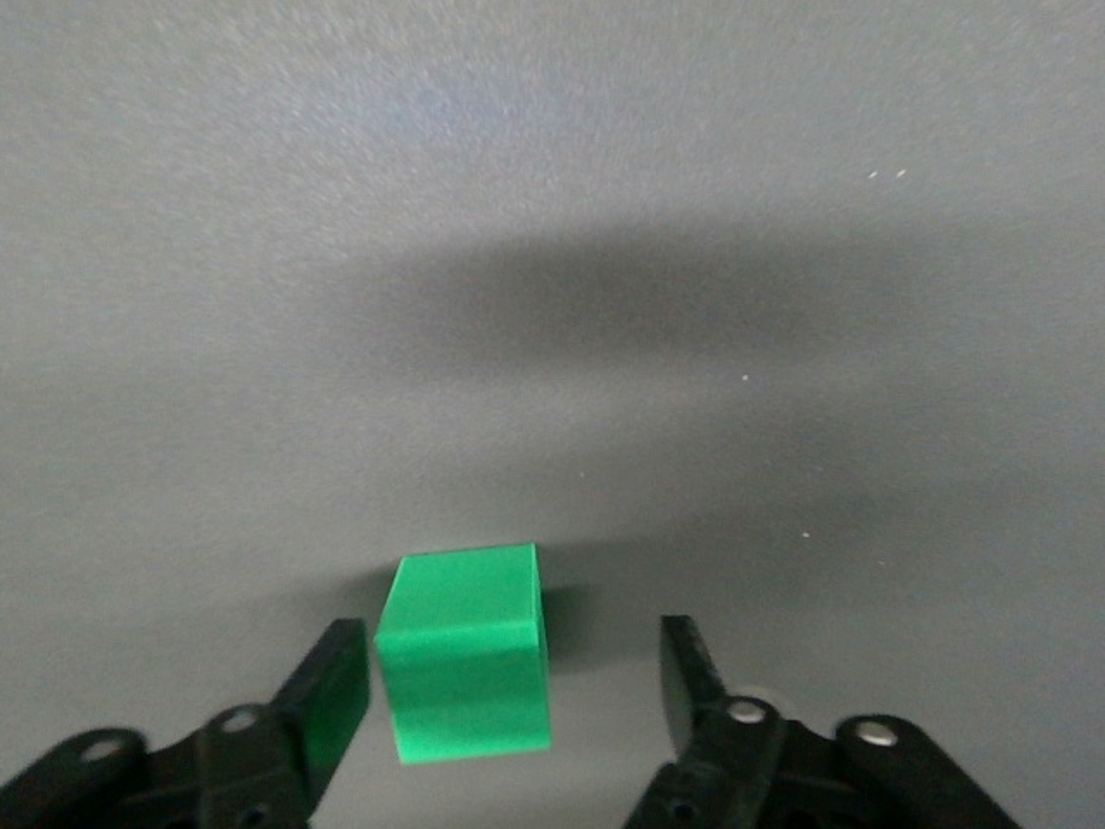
Input: Is the breadth of the green cube at pixel (463, 653) smaller than 50 mm?
Options: No | Yes
Output: Yes
Input: What's the depth to the green cube at pixel (463, 653)?
Options: 81 mm | 27 mm | 139 mm | 47 mm
Output: 139 mm
